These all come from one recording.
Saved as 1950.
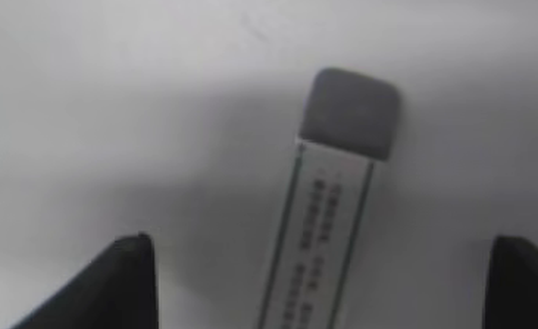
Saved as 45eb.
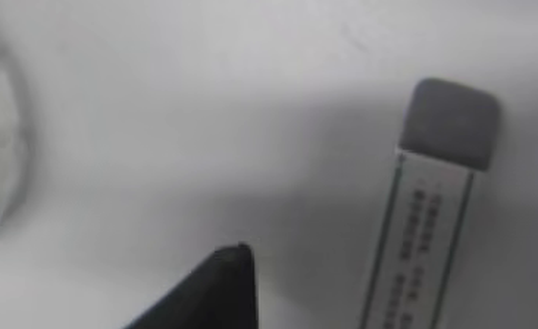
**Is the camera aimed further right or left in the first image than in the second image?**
Right.

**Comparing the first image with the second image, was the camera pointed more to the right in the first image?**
Yes.

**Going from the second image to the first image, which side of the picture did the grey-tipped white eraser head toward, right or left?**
Left.

